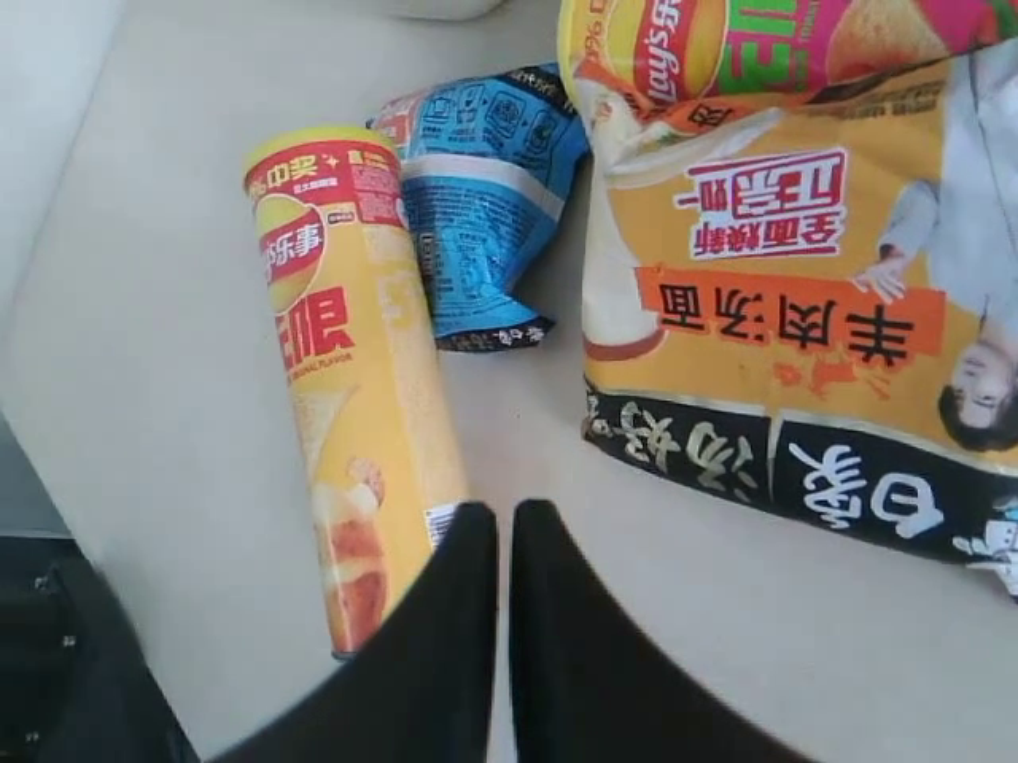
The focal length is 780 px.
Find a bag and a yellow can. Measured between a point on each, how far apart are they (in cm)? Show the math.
Bag: pixel (796, 302), depth ≈ 21.0 cm
Yellow can: pixel (358, 382), depth ≈ 30.5 cm
Offset in the image plane ≈ 13.7 cm
Depth offset = 30.5 - 21.0 = 9.5 cm
Straight-line distance = sqrt(offset in the image plane^2 + depth offset^2) = sqrt(13.7^2 + 9.5^2) = 16.7 cm
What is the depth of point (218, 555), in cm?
48.5
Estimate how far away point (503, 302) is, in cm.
32.5
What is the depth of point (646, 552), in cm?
29.2
